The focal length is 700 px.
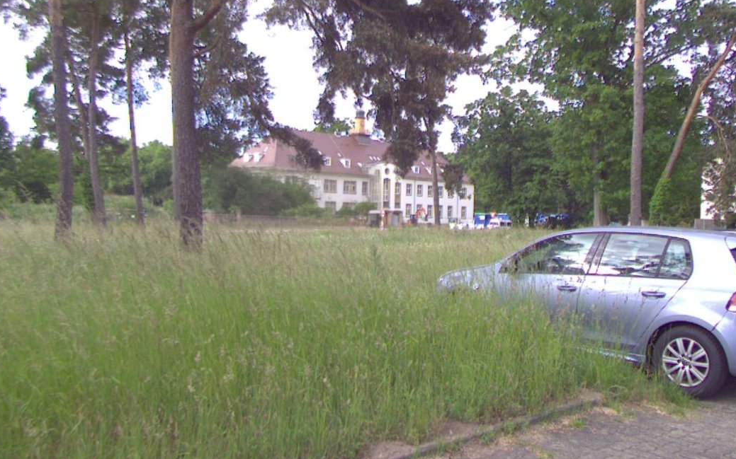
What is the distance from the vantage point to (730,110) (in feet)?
173

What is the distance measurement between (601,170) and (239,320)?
54.7 metres

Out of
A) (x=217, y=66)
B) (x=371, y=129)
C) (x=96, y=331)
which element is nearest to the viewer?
(x=96, y=331)

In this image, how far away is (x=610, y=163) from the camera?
55896mm

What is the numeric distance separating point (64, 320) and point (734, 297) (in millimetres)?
5236

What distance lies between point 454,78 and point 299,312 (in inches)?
208

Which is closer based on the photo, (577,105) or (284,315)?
(284,315)

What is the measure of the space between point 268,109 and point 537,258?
24.7 ft

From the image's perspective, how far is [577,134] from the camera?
5620cm

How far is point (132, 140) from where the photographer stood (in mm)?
46162

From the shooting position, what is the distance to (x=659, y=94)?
53.9 m

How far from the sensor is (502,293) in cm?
606

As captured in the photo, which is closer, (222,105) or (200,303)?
(200,303)

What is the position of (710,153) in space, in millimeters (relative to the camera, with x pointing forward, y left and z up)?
(51612, -25141, 5351)

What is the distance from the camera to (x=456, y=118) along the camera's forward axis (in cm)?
6511

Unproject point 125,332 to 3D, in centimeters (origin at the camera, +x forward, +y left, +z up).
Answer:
(470, 162, -67)

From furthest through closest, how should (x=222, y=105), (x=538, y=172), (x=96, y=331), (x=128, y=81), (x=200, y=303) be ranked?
(x=538, y=172) > (x=128, y=81) > (x=222, y=105) > (x=200, y=303) > (x=96, y=331)

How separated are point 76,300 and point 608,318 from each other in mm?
3875

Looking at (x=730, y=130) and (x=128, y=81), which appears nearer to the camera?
(x=128, y=81)

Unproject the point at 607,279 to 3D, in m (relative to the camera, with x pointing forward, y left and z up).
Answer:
(6.24, -2.12, -0.43)

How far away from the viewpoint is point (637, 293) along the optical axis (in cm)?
657

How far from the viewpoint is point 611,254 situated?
704 cm

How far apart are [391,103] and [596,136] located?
148 ft
